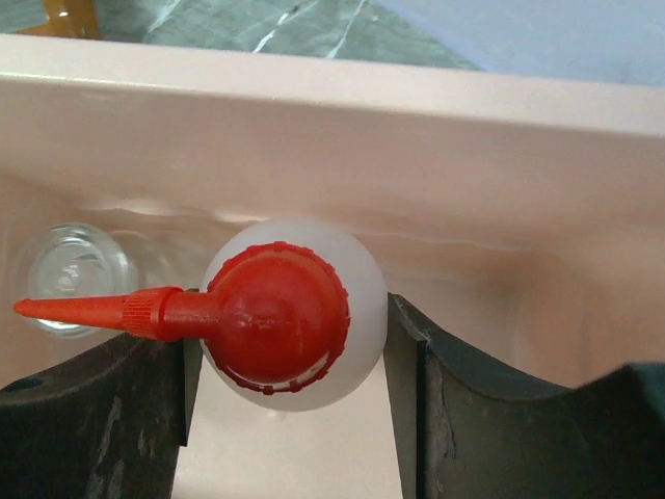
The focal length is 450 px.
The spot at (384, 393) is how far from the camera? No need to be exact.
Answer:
Close to 9 in.
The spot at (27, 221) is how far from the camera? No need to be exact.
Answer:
Close to 7 in.
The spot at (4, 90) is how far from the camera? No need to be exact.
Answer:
Close to 4 in.
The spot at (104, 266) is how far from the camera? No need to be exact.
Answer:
Close to 6 in.
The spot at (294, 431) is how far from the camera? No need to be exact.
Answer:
Close to 9 in.
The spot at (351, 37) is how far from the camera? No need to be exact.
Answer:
Close to 10 in.
